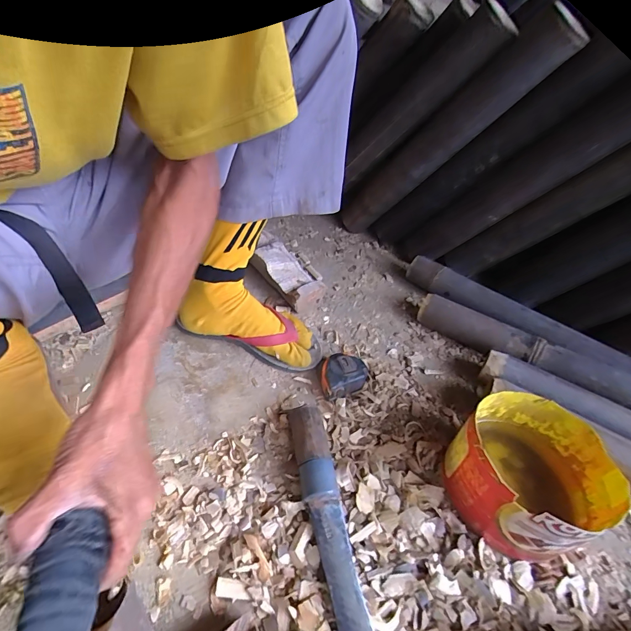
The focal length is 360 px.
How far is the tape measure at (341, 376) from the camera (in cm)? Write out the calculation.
Edges: (319, 376), (369, 376)
Physical size ≈ 7.4 cm
Apparent size = 369 - 319 = 50 px
Distance = focal length * physical size / apparent size = 360 * 7.4 / 50 = 53.3 cm
